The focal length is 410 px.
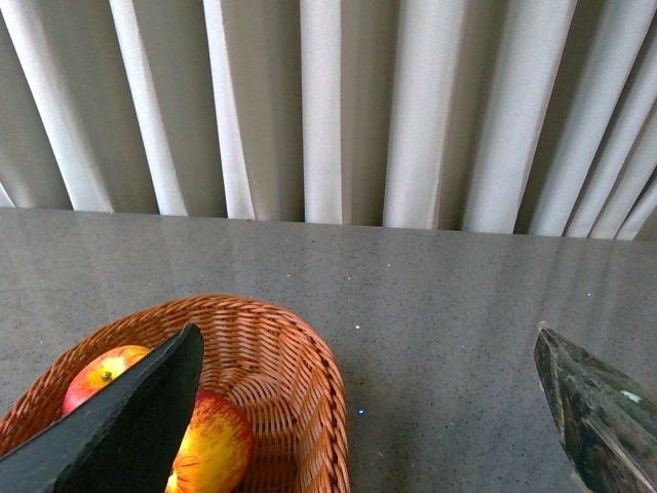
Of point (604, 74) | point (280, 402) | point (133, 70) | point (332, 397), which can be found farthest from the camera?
point (133, 70)

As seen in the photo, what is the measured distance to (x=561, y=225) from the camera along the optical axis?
651 mm

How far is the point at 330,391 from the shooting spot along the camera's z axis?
300 millimetres

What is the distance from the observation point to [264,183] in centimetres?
66.2

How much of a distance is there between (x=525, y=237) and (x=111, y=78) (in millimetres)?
695

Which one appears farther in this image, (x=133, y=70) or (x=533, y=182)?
(x=533, y=182)

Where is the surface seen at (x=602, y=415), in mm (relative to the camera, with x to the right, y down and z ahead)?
(51, 31, 76)

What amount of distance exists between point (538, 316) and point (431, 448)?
237 mm

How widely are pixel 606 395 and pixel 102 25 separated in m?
0.73

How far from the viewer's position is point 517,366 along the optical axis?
0.42 metres

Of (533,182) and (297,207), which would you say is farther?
(297,207)

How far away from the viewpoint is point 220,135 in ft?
2.02

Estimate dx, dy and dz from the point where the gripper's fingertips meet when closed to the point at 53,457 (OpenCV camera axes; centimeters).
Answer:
(-4.9, 0.9, -4.2)

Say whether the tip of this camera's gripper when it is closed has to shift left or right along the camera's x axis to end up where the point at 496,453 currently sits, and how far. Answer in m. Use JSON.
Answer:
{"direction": "right", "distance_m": 0.132}

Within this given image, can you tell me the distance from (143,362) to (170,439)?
0.02 metres

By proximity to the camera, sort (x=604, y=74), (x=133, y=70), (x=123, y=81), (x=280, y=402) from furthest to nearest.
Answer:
(x=123, y=81) → (x=133, y=70) → (x=604, y=74) → (x=280, y=402)

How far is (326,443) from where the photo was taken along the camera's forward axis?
270 millimetres

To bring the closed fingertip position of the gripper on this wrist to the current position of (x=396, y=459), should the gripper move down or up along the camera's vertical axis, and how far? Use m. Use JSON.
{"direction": "down", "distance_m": 0.150}

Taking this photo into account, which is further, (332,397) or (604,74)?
(604,74)

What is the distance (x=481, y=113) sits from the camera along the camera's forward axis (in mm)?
598

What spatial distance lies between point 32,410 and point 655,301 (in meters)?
0.67

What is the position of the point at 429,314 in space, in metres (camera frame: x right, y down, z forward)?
(0.122, 0.075, 0.491)

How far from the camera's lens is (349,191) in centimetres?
65.5

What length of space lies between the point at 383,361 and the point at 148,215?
0.50 m

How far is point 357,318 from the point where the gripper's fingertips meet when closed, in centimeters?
38.6

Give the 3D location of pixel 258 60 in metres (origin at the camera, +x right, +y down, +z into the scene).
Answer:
(-0.097, -0.266, 0.565)

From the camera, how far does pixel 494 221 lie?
65.7 cm
